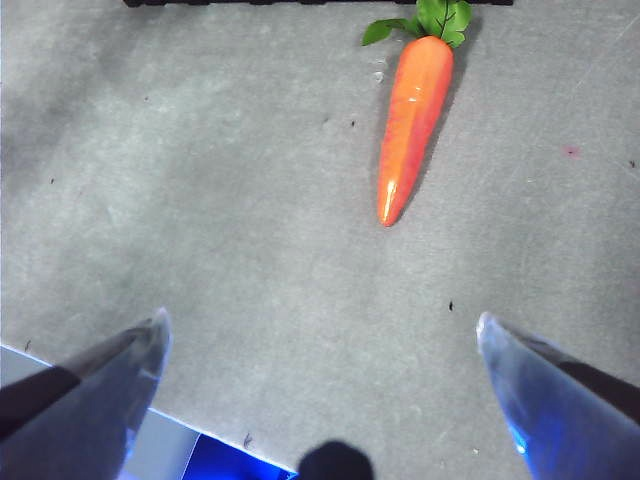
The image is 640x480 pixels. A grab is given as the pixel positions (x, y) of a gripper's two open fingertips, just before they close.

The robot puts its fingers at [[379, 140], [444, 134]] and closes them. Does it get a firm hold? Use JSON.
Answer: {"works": true}

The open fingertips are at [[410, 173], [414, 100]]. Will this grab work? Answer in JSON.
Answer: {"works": false, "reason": "too_narrow"}

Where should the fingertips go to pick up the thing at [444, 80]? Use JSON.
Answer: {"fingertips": [[374, 135], [444, 145]]}

